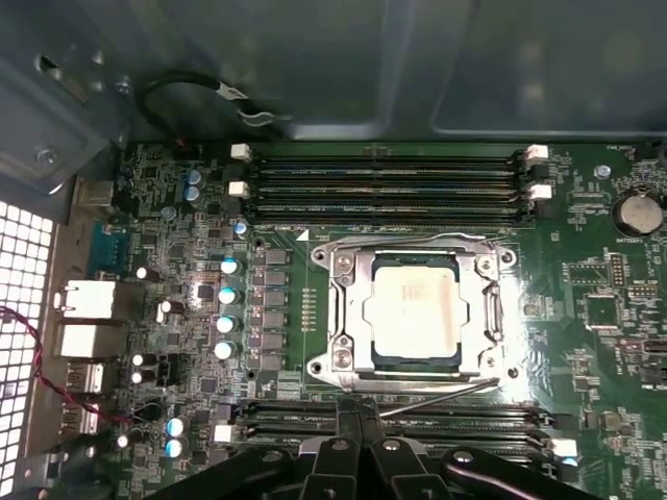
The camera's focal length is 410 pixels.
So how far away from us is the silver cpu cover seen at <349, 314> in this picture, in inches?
7.9
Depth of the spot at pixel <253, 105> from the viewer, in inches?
7.8
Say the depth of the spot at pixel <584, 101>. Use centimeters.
18.4
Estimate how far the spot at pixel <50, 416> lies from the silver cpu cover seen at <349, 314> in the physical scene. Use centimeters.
14.0
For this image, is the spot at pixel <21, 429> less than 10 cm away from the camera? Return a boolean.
false
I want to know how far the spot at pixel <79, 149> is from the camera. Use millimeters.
166
